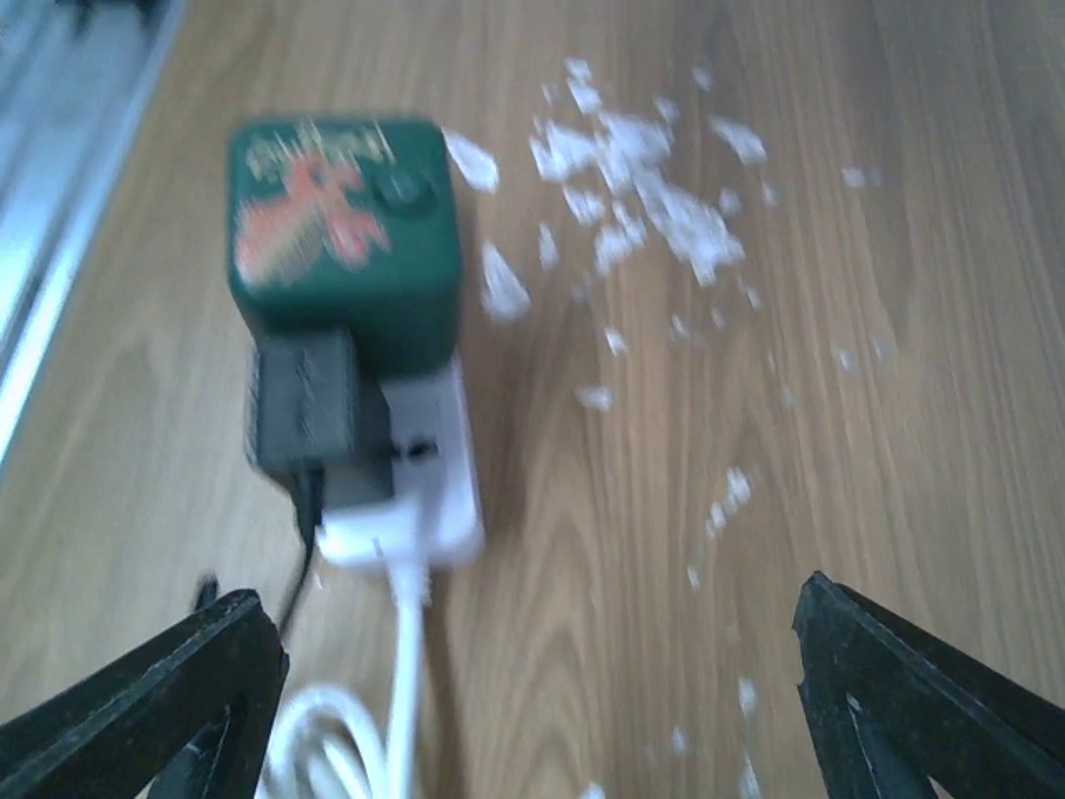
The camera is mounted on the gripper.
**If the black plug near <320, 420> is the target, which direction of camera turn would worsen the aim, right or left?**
right

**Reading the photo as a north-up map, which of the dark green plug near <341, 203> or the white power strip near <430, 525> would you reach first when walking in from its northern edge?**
the dark green plug

